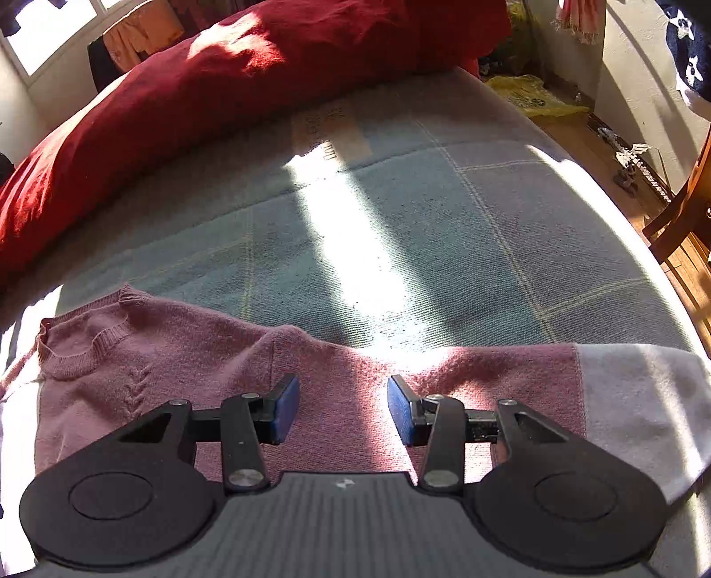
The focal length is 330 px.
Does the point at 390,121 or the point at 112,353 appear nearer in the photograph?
the point at 112,353

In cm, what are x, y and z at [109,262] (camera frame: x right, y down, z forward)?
(-27.5, -5.2, 31.6)

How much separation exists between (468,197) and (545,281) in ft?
0.304

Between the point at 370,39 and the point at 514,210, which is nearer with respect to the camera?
the point at 514,210

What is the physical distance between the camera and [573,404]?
0.476 ft

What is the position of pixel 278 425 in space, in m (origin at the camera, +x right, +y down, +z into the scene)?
(-0.020, 0.037, 0.095)

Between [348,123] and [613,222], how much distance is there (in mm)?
296

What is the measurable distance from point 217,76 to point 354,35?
177 mm

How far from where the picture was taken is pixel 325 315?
0.214 metres

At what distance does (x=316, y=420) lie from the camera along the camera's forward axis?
17.7cm

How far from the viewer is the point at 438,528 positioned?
0.045m

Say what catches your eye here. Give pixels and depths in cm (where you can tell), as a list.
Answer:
- blue-green checked blanket (422,231): 23.1 cm
- wooden chair (685,208)

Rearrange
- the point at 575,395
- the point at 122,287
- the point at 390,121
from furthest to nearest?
the point at 390,121
the point at 122,287
the point at 575,395

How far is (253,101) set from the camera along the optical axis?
13.42 inches

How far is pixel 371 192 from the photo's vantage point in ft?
0.868

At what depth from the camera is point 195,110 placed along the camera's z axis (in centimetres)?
33.1

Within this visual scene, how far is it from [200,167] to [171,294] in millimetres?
192

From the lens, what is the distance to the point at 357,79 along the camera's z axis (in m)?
0.349
